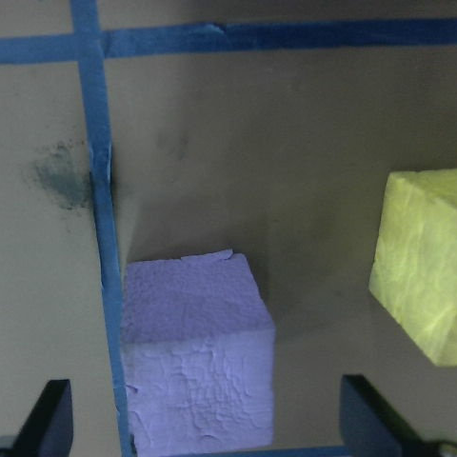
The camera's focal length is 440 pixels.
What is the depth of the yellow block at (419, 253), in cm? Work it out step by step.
Physical span ≈ 7.5 cm
Endpoints: (419, 171), (419, 348)
Apparent span = 348 - 171 = 177 px
Depth = focal length * physical span / apparent span = 440 * 7.5 / 177 = 18.6 cm
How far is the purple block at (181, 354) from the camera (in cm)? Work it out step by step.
Physical span ≈ 5.5 cm
Endpoints: (123, 360), (274, 346)
Apparent span = sqrt((274 - 123)^2 + (360 - 346)^2) = 152 px
Depth = focal length * physical span / apparent span = 440 * 5.5 / 152 = 15.9 cm
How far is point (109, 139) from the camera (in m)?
0.19
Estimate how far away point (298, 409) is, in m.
0.26
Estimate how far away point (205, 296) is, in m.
0.18
